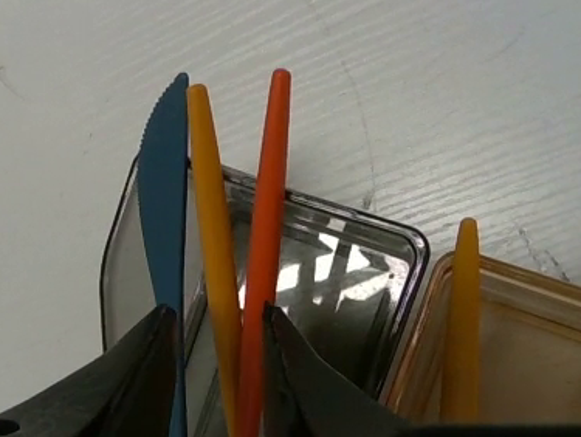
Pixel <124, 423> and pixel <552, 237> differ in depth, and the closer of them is pixel <124, 423>.
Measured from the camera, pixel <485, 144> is 20.4 cm away.
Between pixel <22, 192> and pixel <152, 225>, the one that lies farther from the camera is pixel <22, 192>.
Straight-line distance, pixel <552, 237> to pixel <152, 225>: 12.4 cm.
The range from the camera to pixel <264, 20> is 22.7 cm.
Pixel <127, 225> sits 16.0 cm from the camera.
